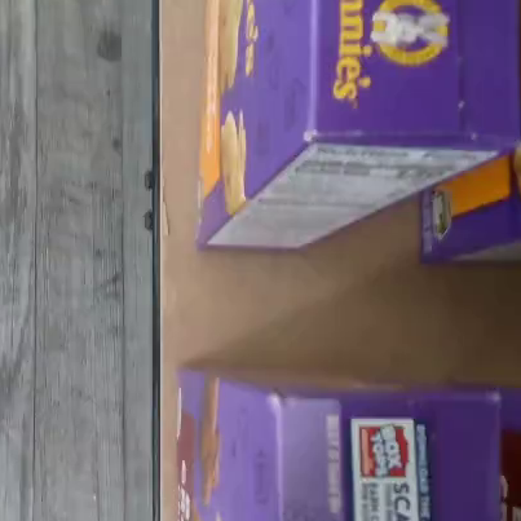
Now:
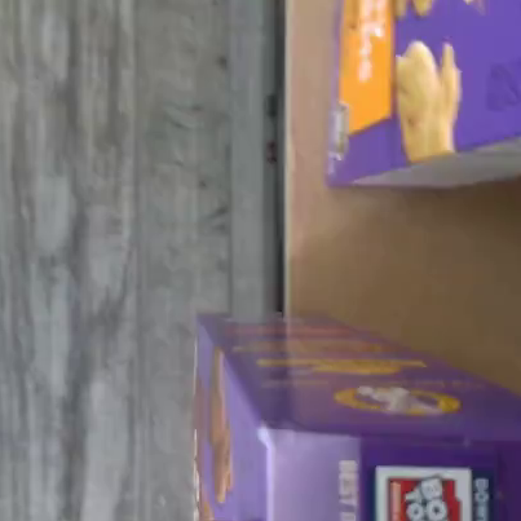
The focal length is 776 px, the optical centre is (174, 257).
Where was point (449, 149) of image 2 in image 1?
[243, 197]
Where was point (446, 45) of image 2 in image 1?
[240, 112]
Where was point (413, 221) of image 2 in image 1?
[274, 283]
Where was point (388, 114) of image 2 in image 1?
[219, 177]
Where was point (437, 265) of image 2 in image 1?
[297, 324]
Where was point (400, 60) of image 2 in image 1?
[222, 129]
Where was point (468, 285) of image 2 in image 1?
[326, 341]
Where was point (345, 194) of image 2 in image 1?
[212, 259]
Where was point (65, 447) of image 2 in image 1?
out of view
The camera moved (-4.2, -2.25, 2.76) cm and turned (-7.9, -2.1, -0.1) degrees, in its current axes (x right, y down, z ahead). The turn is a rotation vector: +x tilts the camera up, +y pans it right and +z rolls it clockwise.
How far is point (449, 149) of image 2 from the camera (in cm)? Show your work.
Same point in image 1: (243, 197)
Lens distortion: small
With the camera's turn undone = (243, 197) rotated by (7.9, 2.1, 0.1) degrees = (274, 87)
Disparity in x = 274 - 449 = -175 px
Pixels from centre = 274 - 174 = 100 px
Depth = (focal length * move right - pixels from centre * move ahead) / disparity = (776 * (-4.2) - 100 * 2.76) / (-175) = (-3259.2 - 276) / (-175) = -3535.2 / (-175) = 20.2 cm
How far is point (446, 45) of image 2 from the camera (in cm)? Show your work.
Same point in image 1: (240, 112)
Lens distortion: small
With the camera's turn undone = (240, 112) rotated by (7.9, 2.1, 0.1) degrees = (272, -3)
Disparity in x = 272 - 446 = -174 px
Pixels from centre = 272 - 174 = 98 px
Depth = (focal length * move right - pixels from centre * move ahead) / disparity = (776 * (-4.2) - 98 * 2.76) / (-174) = (-3259.2 - 270.48) / (-174) = -3529.68 / (-174) = 20.3 cm
